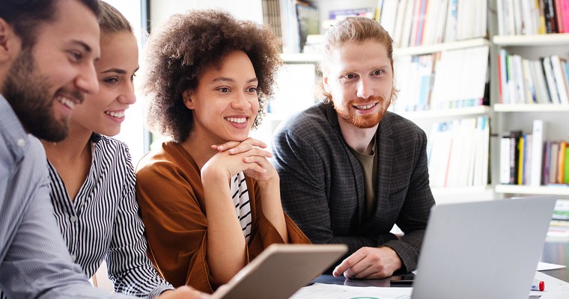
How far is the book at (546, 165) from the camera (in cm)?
300.4
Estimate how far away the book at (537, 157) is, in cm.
300.0
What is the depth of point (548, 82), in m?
2.982
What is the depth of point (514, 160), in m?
3.037
